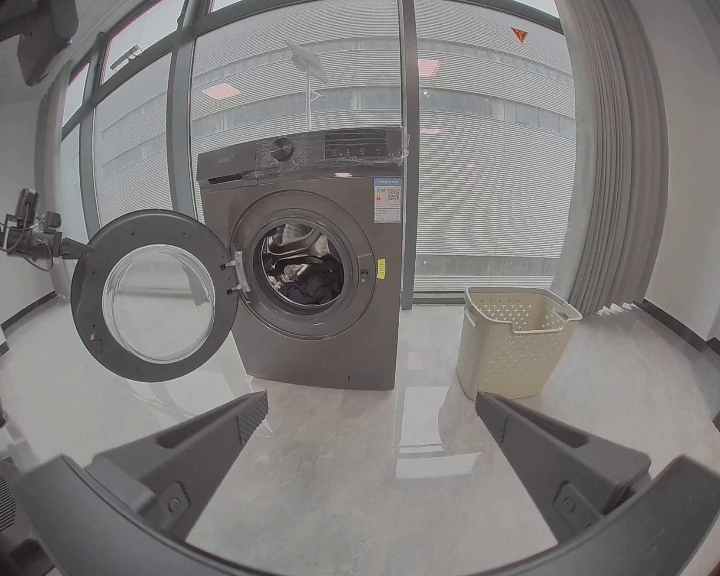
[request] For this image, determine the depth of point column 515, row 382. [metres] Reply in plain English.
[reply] The range from the camera to point column 515, row 382 is 0.643m.
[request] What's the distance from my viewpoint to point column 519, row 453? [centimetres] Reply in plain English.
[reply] Along the camera's viewing axis, point column 519, row 453 is 6.0cm out.
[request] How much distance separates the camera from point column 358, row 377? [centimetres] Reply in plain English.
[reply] The distance from the camera to point column 358, row 377 is 76.0cm.
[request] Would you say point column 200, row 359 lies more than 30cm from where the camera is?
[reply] yes
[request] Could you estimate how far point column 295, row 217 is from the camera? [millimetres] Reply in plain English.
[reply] In camera coordinates, point column 295, row 217 has a depth of 560mm.
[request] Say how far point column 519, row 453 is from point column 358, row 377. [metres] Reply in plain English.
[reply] Taking depth into account, point column 519, row 453 and point column 358, row 377 are 0.746m apart.
